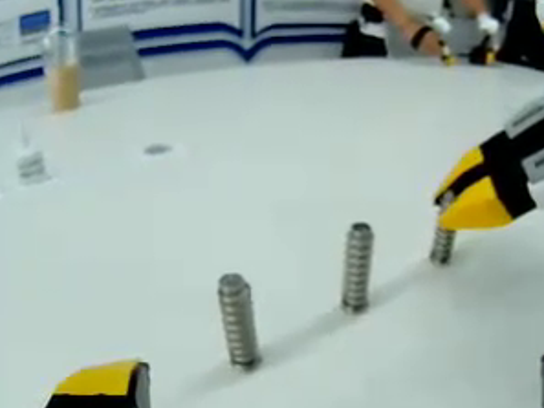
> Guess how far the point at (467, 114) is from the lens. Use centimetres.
62.4 cm
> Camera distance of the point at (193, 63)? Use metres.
2.142 m
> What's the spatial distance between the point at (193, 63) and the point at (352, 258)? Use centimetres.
217.0 cm
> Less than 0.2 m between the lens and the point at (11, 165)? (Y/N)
N
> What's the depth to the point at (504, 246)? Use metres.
0.272 m
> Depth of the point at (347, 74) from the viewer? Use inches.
38.1 in
